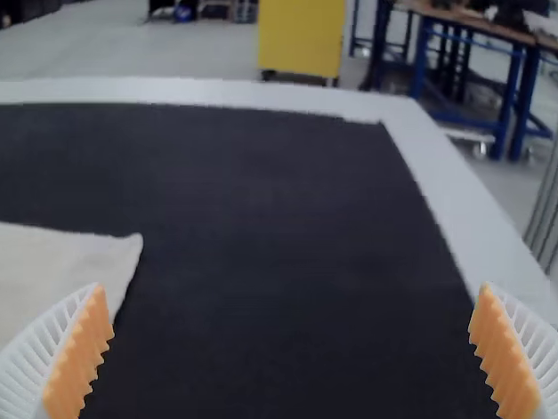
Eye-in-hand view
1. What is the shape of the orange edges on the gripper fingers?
The orange edges are jagged, with a row of tooth-like ridges.
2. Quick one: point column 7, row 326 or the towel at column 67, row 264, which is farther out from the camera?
The towel at column 67, row 264.
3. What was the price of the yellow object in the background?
The photo cannot show its price.
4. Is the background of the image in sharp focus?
No, it is somewhat blurry.
